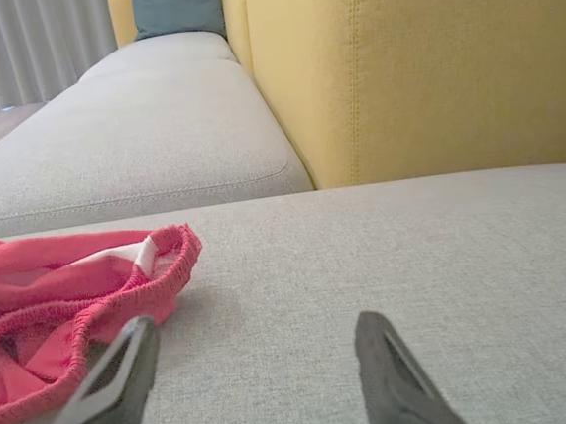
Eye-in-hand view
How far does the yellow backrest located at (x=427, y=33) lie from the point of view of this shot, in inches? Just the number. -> 21.2
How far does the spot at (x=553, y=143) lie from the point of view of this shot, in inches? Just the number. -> 24.0
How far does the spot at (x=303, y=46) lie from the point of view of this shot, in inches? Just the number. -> 27.2
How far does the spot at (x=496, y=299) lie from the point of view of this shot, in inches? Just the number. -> 10.5
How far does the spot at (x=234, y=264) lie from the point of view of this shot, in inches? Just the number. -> 12.8
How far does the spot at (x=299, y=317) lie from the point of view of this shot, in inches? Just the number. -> 10.4
